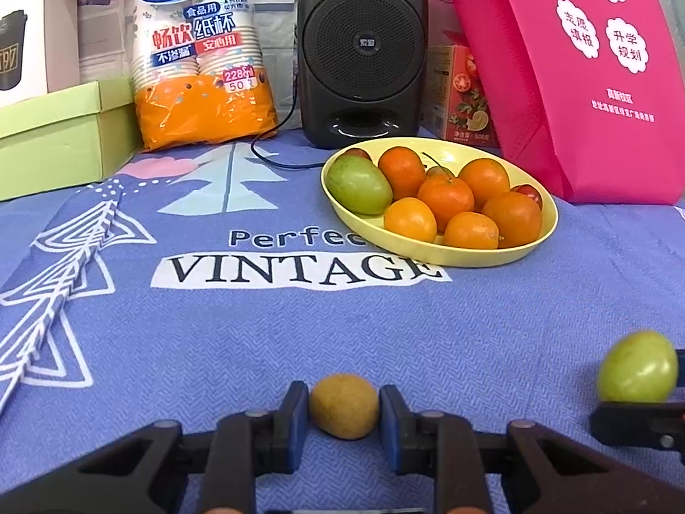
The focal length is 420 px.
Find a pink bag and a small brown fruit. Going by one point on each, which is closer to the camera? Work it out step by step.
Pink bag: at (586, 61), depth ≈ 32.1 cm
Small brown fruit: at (343, 406), depth ≈ 13.9 cm
Comparison: 13.9 < 32.1
Closer: small brown fruit
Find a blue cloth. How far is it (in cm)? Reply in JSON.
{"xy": [272, 330], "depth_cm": 19.4}
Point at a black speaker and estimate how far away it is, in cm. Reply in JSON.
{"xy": [362, 33], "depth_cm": 33.4}
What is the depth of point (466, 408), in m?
0.164
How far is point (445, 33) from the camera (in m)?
0.392
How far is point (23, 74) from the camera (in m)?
0.283
